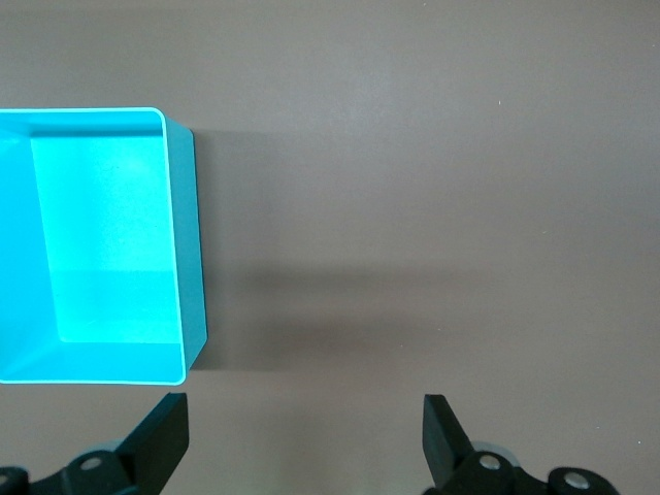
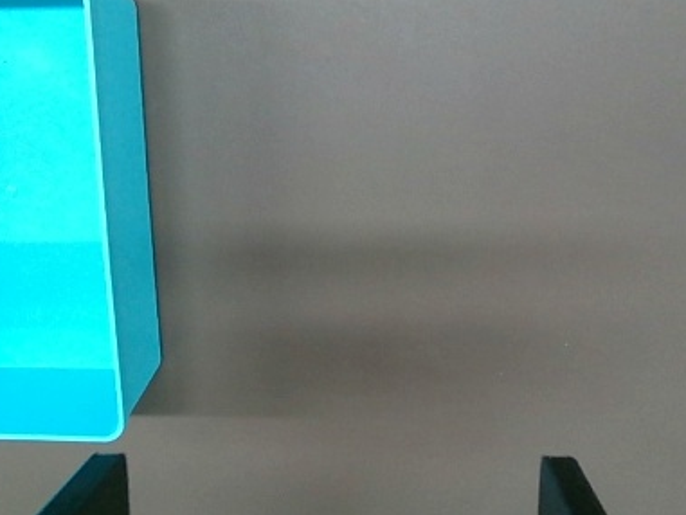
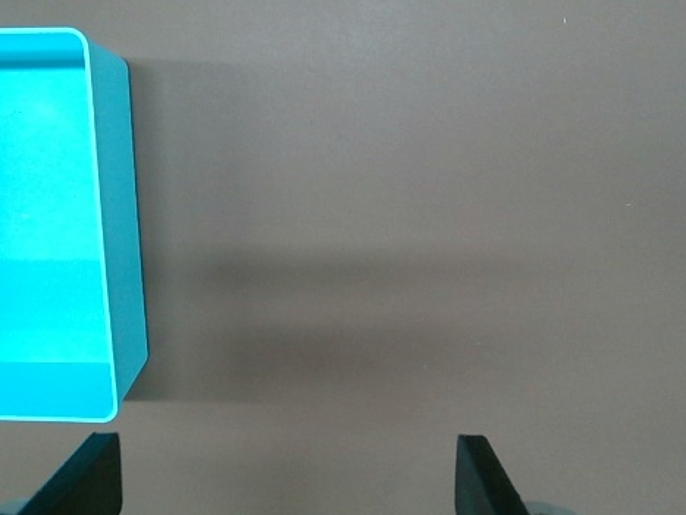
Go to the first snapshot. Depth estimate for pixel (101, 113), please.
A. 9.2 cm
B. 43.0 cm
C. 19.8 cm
B.
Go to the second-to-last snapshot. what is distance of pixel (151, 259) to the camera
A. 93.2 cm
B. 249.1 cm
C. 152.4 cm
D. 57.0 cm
D.
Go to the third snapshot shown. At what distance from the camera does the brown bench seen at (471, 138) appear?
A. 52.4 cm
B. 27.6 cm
A.
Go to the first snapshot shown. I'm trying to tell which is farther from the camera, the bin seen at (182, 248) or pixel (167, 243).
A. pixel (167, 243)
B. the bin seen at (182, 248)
A.
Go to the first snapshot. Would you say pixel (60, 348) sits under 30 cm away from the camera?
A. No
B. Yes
A.
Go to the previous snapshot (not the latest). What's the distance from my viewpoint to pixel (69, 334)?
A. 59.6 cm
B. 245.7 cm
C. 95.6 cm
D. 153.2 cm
A.
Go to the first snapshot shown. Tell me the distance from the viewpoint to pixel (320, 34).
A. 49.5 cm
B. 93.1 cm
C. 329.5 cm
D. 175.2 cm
A.
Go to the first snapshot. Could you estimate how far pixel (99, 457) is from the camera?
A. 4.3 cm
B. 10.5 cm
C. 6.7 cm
B.
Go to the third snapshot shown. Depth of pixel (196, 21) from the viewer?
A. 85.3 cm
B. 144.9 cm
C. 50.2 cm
C.
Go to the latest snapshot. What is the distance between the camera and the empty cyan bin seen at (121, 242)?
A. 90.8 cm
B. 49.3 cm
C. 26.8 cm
B.
